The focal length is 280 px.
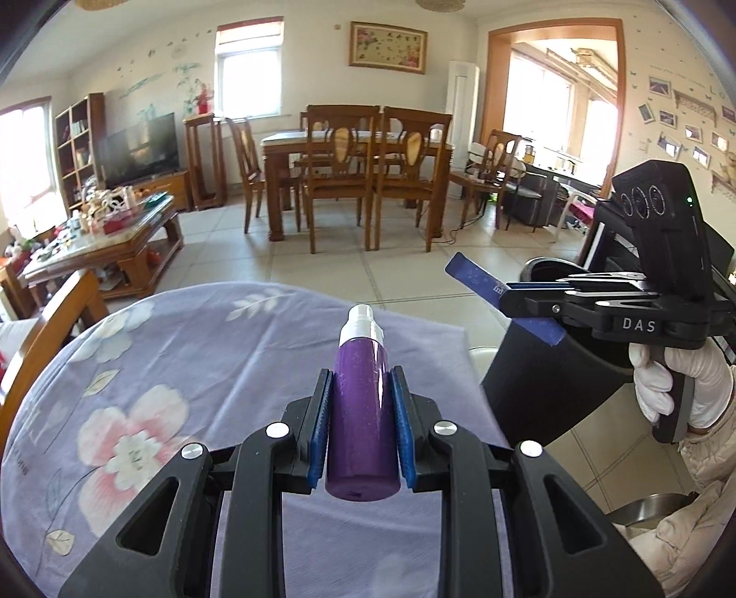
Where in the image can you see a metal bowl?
(644,511)

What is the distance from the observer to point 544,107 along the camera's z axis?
2.74 metres

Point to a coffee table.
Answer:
[101,249]

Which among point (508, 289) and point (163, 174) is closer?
point (508, 289)

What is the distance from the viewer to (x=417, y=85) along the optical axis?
8.808ft

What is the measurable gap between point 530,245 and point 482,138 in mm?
1671

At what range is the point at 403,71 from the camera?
8.370 ft

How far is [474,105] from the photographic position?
2.61 m

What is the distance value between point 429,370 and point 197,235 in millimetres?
2492

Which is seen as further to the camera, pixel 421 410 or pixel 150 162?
pixel 150 162

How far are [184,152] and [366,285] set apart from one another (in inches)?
107.01

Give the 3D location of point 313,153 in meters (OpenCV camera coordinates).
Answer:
(-0.316, -1.030, 1.681)

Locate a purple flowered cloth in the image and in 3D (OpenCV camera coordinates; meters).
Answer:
[184,368], at (-0.170, 0.058, 0.231)

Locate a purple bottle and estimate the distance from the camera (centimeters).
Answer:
(364, 414), 8.9 centimeters

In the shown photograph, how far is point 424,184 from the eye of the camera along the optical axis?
1831 mm

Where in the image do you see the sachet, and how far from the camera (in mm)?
(479, 283), 178 mm

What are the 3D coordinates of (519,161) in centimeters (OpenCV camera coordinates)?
(153.8, -142.7, 218.5)

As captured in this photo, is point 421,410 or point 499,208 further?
point 499,208

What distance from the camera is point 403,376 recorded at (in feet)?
0.36

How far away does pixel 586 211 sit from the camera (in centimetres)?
208.2

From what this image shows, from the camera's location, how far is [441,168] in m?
1.67

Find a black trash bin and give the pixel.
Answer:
(543, 391)

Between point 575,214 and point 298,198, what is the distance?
273.6 cm
